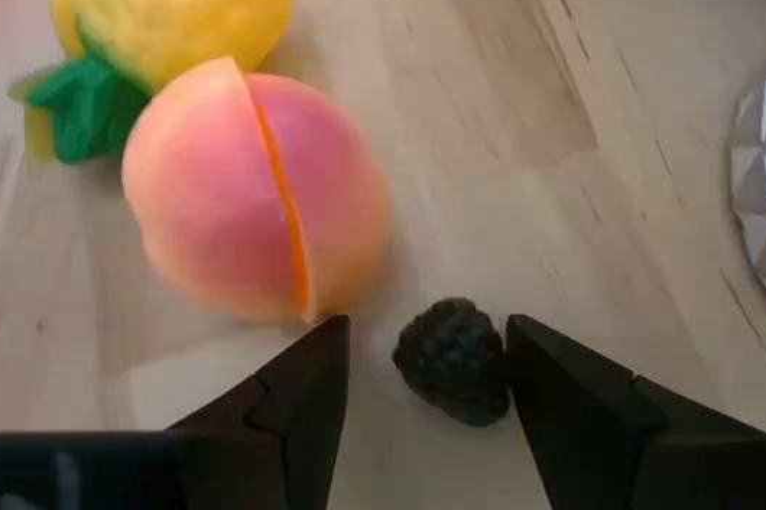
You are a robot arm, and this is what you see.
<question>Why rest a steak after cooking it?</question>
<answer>Resting helps the meat hold on to its juices when it is cut.</answer>
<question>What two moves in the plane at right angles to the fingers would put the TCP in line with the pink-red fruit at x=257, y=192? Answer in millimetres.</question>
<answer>left by 34 / up by 37</answer>
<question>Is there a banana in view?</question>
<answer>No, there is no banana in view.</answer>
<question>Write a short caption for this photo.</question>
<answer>A black gripper reaches for a dark berry beside a toy peach on a wooden surface.</answer>
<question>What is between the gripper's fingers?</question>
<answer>It is a dark toy berry that looks like a blackberry.</answer>
